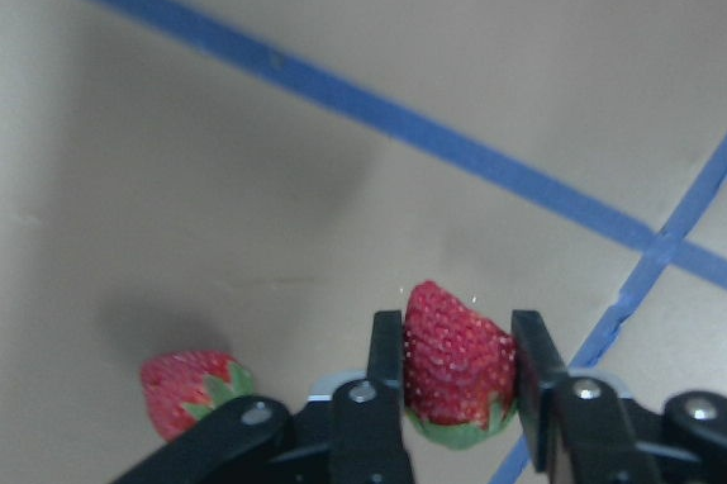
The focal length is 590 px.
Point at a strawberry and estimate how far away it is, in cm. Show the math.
Location: (460, 356)
Edge pixels: (459, 300), (459, 447)
Apparent span = 447 − 300 = 147 px
Physical span ≈ 3.5 cm
Depth = focal length × physical span ÷ apparent span = 590 × 3.5 ÷ 147 = 14.0 cm
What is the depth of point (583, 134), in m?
0.181
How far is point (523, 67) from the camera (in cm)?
17.1
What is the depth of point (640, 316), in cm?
20.8
